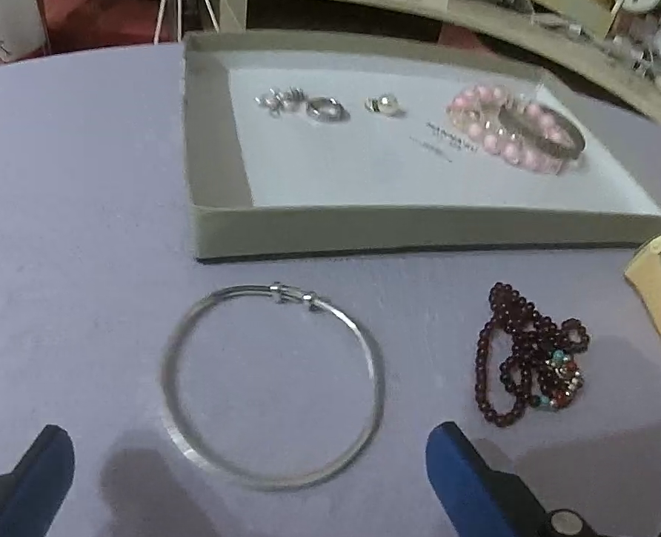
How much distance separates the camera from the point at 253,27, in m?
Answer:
0.604
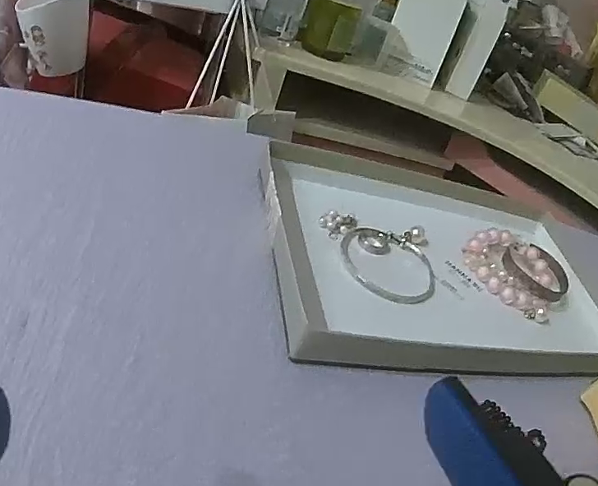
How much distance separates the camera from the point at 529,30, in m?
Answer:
0.993
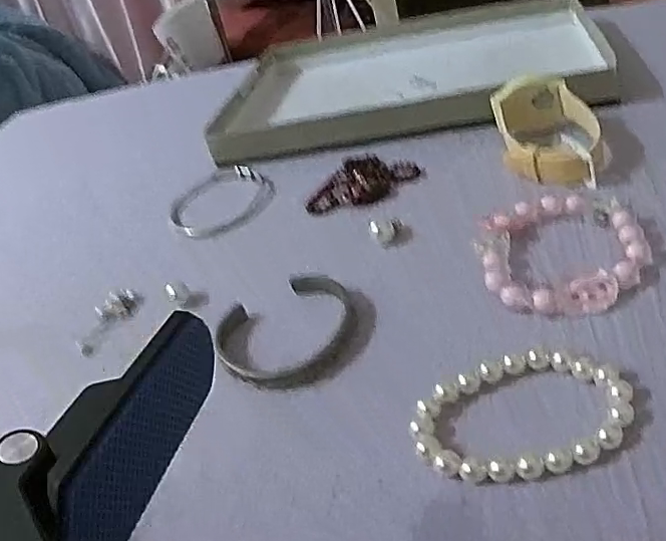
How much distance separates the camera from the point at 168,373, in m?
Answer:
0.103
